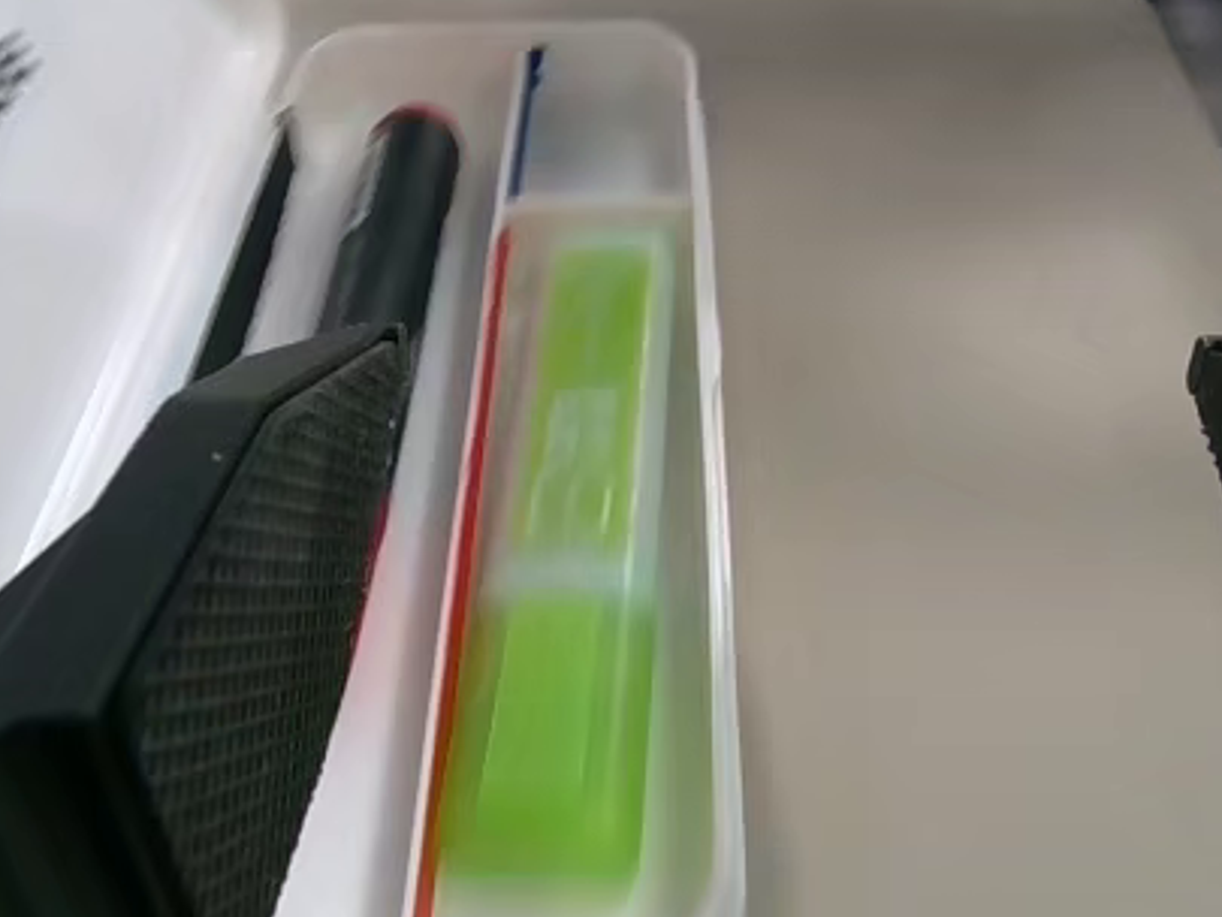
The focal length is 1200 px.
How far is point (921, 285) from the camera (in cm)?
23.1
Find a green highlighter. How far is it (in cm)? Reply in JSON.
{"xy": [553, 698], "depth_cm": 15.3}
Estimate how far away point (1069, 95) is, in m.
0.274
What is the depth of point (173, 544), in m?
0.064
